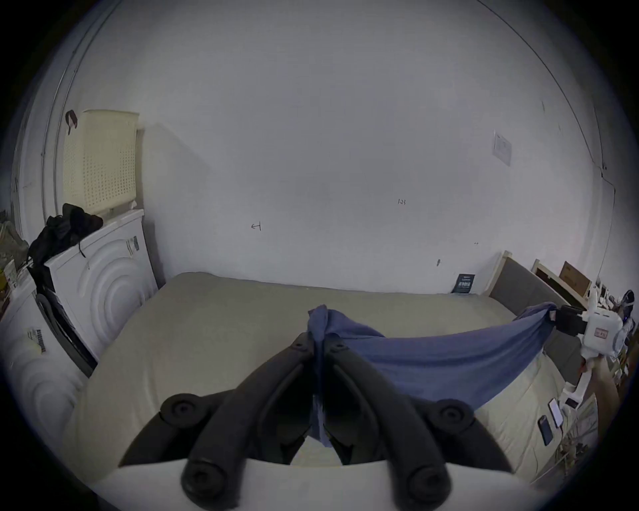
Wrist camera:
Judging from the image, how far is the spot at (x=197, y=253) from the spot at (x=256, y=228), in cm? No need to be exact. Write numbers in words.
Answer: Thirty-eight centimetres.
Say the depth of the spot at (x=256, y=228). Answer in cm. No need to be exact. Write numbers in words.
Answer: Eighty-two centimetres.
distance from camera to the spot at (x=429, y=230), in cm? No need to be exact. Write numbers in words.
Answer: Eighty-five centimetres.
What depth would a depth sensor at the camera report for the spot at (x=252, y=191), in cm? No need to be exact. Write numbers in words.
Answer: Seventy-five centimetres.
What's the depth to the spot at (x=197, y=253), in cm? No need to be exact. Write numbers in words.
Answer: Eighty-six centimetres.
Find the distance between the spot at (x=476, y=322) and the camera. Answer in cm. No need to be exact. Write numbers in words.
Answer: Seventy-four centimetres.
